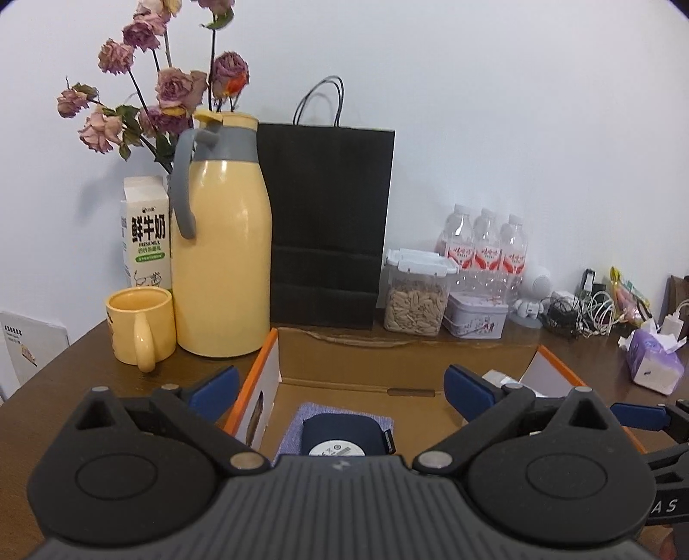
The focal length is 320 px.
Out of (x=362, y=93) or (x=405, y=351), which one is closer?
(x=405, y=351)

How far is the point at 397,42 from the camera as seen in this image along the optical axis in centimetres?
49.4

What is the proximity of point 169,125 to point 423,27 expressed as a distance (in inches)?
20.59

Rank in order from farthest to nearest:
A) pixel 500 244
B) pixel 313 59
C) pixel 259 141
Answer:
1. pixel 500 244
2. pixel 313 59
3. pixel 259 141

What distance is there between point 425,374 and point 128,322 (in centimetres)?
35.5

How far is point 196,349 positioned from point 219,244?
14.1 cm

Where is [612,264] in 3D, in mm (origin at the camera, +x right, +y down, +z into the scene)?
(733, -64, 641)

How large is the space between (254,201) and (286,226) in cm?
12.3

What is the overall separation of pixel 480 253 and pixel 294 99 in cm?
46.2

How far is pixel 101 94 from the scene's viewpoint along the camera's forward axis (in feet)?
1.58

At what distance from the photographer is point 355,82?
523mm

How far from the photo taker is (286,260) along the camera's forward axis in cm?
51.0

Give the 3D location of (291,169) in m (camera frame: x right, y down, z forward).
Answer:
(-0.079, -0.185, 0.475)

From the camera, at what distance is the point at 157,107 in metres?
0.34

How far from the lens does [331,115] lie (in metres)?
0.54

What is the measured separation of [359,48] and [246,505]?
26.81 inches

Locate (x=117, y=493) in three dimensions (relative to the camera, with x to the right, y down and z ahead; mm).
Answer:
(-42, 39, 40)

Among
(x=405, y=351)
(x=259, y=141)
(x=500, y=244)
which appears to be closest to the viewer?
(x=405, y=351)

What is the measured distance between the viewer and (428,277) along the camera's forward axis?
0.50 metres

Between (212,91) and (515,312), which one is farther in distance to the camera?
(515,312)

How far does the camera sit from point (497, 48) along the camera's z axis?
1.610 ft

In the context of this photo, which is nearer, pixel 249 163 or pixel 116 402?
pixel 116 402

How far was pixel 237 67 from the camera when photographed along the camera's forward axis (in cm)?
35.4
